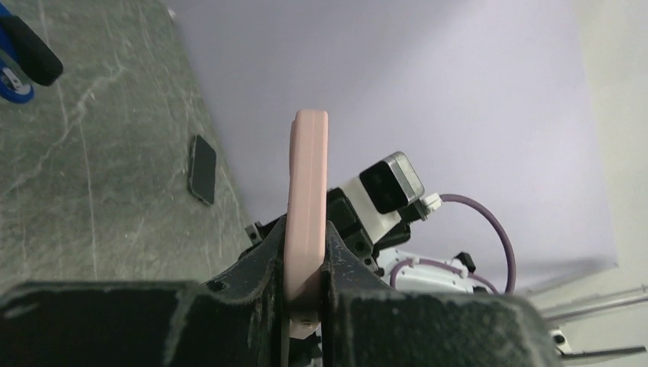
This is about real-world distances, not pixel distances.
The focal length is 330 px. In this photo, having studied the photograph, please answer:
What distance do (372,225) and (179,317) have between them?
257mm

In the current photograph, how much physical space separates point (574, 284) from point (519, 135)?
0.429 meters

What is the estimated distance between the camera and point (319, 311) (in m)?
0.099

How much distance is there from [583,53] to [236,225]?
2.898 feet

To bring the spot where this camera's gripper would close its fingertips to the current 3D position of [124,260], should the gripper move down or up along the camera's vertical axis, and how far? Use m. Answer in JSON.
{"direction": "down", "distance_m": 0.079}

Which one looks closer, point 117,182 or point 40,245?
point 40,245

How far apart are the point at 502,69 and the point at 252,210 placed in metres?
0.697

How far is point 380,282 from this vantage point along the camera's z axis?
7.8 centimetres

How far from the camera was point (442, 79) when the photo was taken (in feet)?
2.530

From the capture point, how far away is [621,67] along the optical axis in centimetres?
75.3

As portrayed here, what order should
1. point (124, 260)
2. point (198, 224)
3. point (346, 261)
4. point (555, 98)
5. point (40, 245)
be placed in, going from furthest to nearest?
point (555, 98) > point (198, 224) > point (124, 260) > point (40, 245) > point (346, 261)

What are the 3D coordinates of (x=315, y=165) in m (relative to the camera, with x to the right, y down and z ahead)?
(-0.003, -0.007, 0.116)

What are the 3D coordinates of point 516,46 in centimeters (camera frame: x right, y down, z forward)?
(43.8, -31.6, 74.2)

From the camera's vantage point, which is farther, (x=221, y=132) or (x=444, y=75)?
(x=221, y=132)

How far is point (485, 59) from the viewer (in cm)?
75.3

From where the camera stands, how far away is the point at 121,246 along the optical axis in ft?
1.392

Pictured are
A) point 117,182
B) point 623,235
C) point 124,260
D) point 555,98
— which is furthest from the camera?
point 623,235

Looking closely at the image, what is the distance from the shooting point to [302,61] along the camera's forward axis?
2.634ft

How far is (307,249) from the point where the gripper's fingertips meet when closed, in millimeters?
48

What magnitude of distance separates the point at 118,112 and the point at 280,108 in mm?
394

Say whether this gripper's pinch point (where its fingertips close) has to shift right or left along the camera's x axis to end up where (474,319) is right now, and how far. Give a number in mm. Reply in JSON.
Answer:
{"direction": "right", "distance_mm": 21}

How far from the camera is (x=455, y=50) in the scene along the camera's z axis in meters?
0.757

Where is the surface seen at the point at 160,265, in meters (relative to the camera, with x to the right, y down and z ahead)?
(-0.239, 0.117, 0.480)

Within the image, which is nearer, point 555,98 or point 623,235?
point 555,98

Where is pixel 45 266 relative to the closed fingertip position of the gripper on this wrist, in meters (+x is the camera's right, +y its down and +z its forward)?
(-0.274, 0.064, 0.179)

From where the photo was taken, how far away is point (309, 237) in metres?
0.103

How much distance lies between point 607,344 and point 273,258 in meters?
1.130
